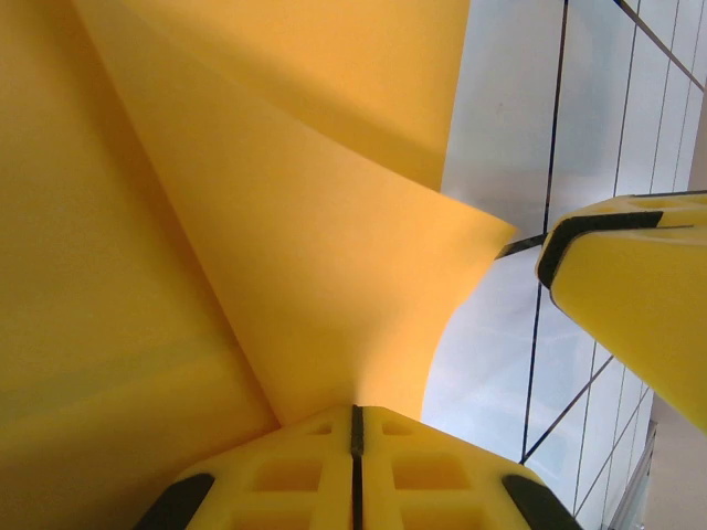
Give an estimate of the distance between the surface at (483,412) and the surface at (322,177). Measure in mm.
About 112 mm
What's the camera depth reading for the surface at (464,139) (mm)?
About 117 mm
camera to the surface at (280,266) distance pls
Measure in mm.
About 76 mm
How far off is the surface at (322,177) from whoever took this picture (mm)?
About 81 mm
How far would I have to move to get from the surface at (550,194) to the surface at (390,242) in a straight line (mm)?
About 102 mm
How far away does the surface at (483,412) sit from the point where this was shot (mm)?
About 154 mm
camera to the surface at (390,242) longer than camera to the surface at (576,23)? Answer yes or no.
No
Let me know the depth of the surface at (550,194). Measure in mm.
About 169 mm
